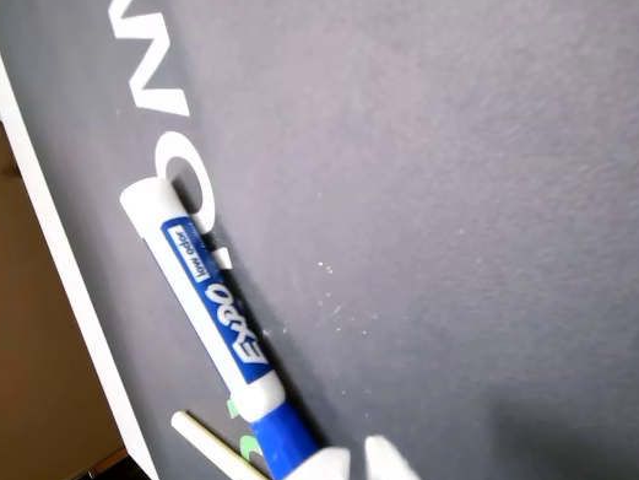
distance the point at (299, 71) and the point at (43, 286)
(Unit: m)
About 0.457m.
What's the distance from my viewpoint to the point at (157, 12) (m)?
About 0.135m.
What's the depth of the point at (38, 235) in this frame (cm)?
About 44.7cm.
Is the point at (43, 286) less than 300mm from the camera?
No.
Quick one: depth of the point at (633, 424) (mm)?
About 69mm.
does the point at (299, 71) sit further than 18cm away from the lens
No.
